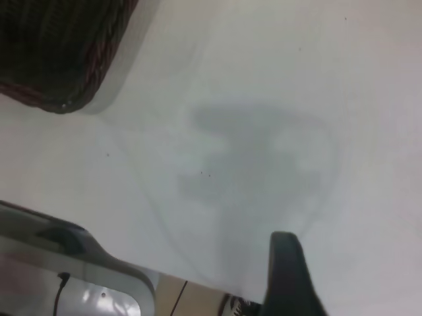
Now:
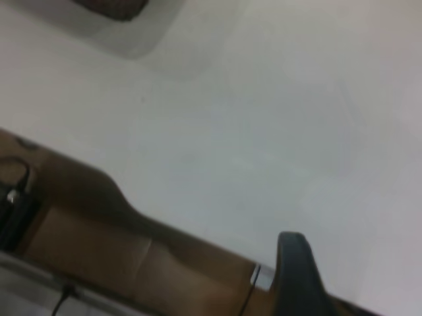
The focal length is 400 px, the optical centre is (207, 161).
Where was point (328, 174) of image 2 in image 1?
[280, 214]
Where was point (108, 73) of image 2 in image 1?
[71, 130]
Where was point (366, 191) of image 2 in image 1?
[311, 227]
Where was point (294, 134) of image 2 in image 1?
[250, 180]
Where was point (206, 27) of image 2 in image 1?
[164, 73]
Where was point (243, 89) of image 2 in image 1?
[203, 138]
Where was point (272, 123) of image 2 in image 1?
[230, 170]
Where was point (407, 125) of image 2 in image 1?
[354, 164]
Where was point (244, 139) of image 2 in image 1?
[205, 188]
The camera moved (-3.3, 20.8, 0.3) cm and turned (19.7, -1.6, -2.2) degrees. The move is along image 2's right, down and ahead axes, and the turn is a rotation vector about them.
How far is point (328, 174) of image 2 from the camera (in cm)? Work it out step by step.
Match in image 1: (280, 214)
Lens distortion: small
Corrected for the turn = (280, 214) rotated by (-19.7, 1.6, 2.2) degrees = (296, 371)
Parallax in y = 371 - 174 = 197 px
Pixels from centre = 371 - 161 = 210 px
Depth = (focal length * move down - pixels from centre * move ahead) / parallax = (400 * 20.8 - 210 * 0.3) / 197 = (8320 - 63) / 197 = 8257 / 197 = 41.9 cm
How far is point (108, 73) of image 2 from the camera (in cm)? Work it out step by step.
Match in image 1: (71, 130)
Lens distortion: small
Corrected for the turn = (71, 130) rotated by (-19.7, 1.6, 2.2) degrees = (78, 265)
Parallax in y = 265 - 73 = 192 px
Pixels from centre = 265 - 161 = 104 px
Depth = (focal length * move down - pixels from centre * move ahead) / parallax = (400 * 20.8 - 104 * 0.3) / 192 = (8320 - 31.2) / 192 = 8288.8 / 192 = 43.2 cm
